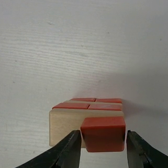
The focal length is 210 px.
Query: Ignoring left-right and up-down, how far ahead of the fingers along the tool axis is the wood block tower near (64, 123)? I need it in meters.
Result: 0.013 meters
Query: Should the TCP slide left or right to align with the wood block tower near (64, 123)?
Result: Left
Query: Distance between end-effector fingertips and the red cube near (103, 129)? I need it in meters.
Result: 0.012 meters
